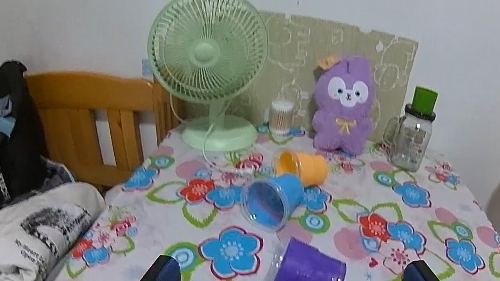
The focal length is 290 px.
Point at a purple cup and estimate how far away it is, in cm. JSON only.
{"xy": [308, 273], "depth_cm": 29.2}
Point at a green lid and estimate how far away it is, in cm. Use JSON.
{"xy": [424, 98], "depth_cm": 55.3}
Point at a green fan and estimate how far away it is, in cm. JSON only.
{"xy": [209, 38], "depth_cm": 43.2}
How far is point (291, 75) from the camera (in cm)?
67.8
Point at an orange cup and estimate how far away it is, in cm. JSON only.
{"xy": [311, 166], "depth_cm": 48.5}
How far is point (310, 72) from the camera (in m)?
0.672
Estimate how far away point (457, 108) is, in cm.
69.5
